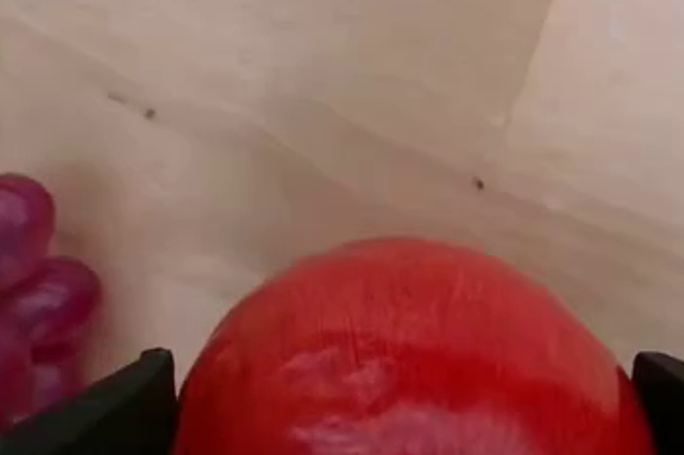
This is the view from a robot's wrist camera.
[INFO] the red fruit camera distance: 3.0 inches
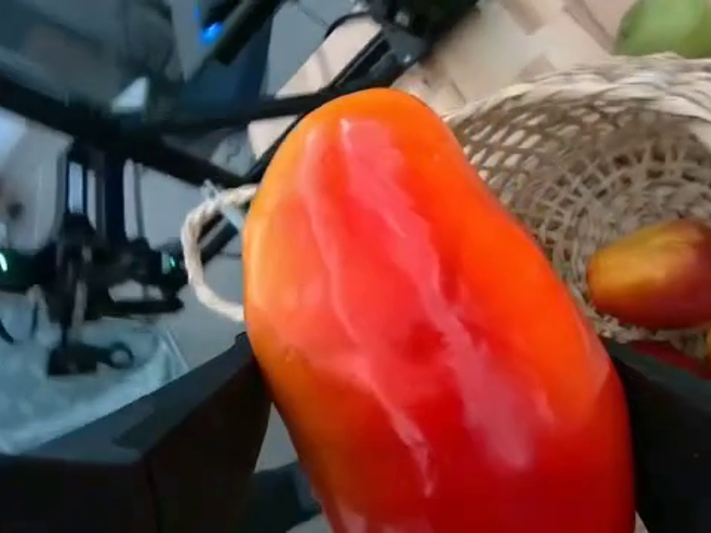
[INFO] the long red-orange fruit @ (422, 341) camera distance: 3.0 inches
